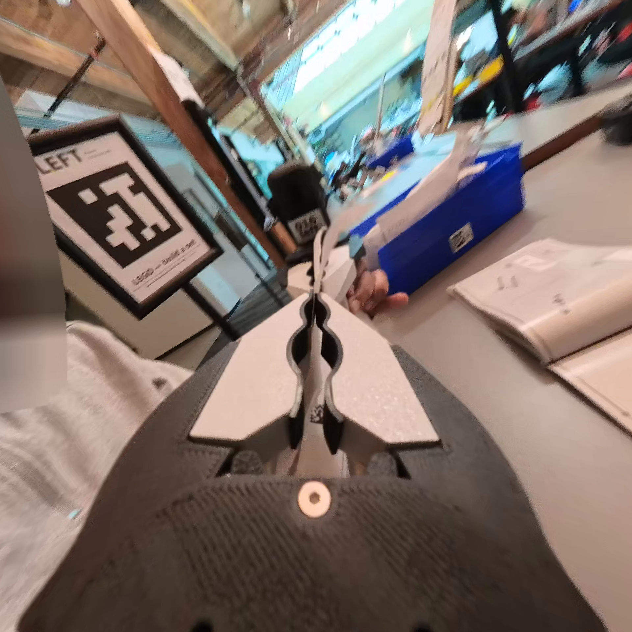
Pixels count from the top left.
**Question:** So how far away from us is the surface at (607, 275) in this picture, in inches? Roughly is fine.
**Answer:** Around 9 in.

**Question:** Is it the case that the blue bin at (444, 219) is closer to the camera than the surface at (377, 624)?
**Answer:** No

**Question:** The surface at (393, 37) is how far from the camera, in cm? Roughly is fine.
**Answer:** Close to 484 cm.

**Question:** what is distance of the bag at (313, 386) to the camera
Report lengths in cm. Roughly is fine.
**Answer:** Its depth is about 14 cm.

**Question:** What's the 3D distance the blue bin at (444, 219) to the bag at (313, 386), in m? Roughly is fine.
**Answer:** 0.38 m

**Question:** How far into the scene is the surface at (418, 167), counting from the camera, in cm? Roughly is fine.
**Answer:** The camera is 112 cm from the surface at (418, 167).

